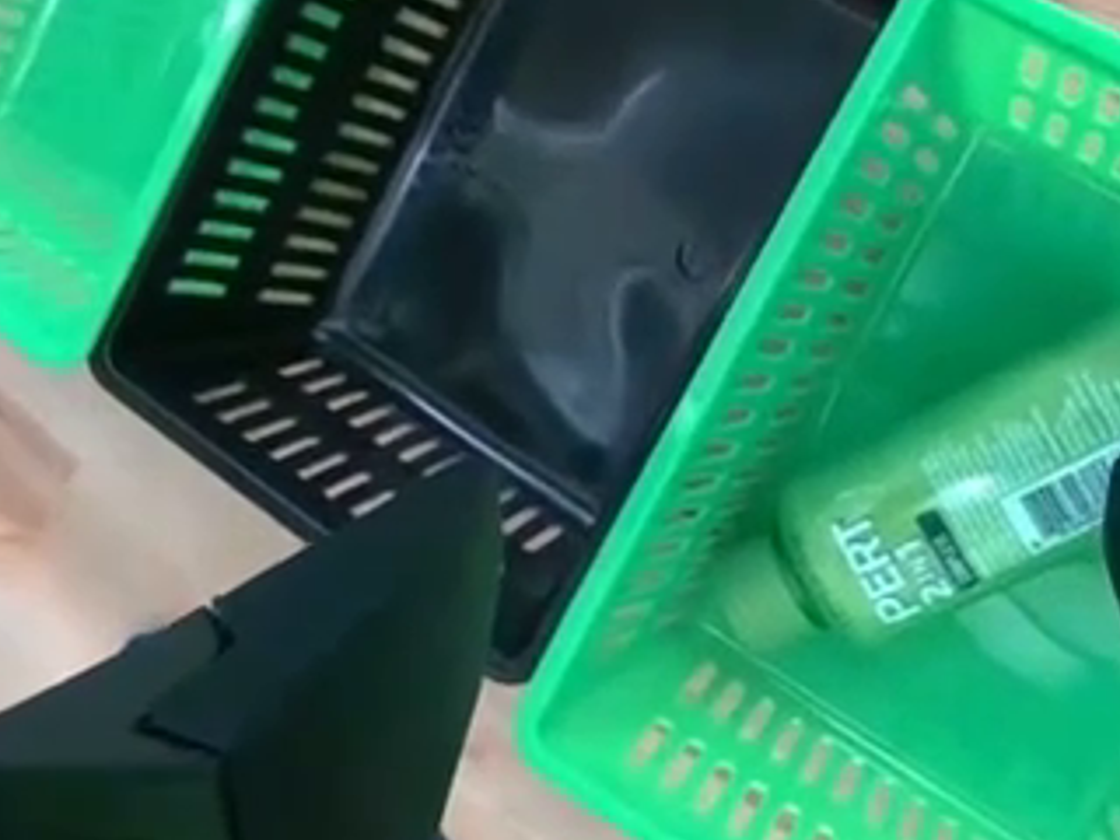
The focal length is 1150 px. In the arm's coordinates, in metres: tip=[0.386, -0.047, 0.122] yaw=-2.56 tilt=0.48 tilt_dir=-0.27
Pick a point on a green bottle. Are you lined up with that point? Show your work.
Green bottle: at (992, 516)
Going straight down, the gripper lands at: (965, 428)
Error right in the image ≈ 0.005 m
Error up in the image ≈ -0.015 m
Image right, in the arm's axes = (cos(yaw), sin(yaw)) = (cos(-2.56), sin(-2.56)) = (-0.836, -0.549)
Image up, in the arm's axes = (-sin(yaw), cos(yaw)) = (0.549, -0.836)
Move = error right · image right + error up · image up = 0.005 · (-0.836, -0.549) + (-0.015) · (0.549, -0.836) = (-0.012, 0.010) m
New position = tip + move = (0.386, -0.047) + (-0.012, 0.010) = (0.374, -0.037) m
Length of the move = √((-0.012)² + 0.010²) = 0.016 m
Lined up (within 0.02 m)? 0.016 < 0.02, so yes
